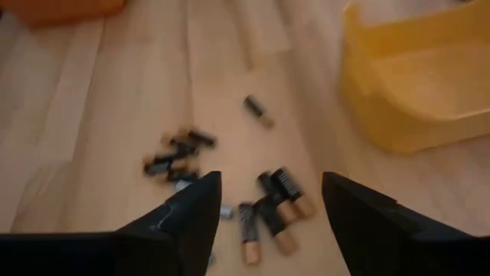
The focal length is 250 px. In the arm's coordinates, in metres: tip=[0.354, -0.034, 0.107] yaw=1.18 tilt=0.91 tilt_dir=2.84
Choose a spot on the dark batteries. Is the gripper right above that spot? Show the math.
Dark batteries: pixel (269, 201)
Spot straight below the gripper: (276, 232)
Error right in the image: about -0.004 m
Error up in the image: about 0.025 m
Image right, in the arm's axes = (cos(yaw), sin(yaw)) = (cos(1.18), sin(1.18)) = (0.381, 0.925)
Image up, in the arm's axes = (-sin(yaw), cos(yaw)) = (-0.925, 0.381)
Move = error right * image right + error up * image up = -0.004 * (0.381, 0.925) + 0.025 * (-0.925, 0.381) = (-0.025, 0.006) m
New position = tip + move = (0.354, -0.034) + (-0.025, 0.006) = (0.329, -0.028) m
Length of the move = sqrt((-0.025)^2 + 0.006^2) = 0.026 m
Lined up (within 0.02 m)? 0.026 >= 0.02, so no
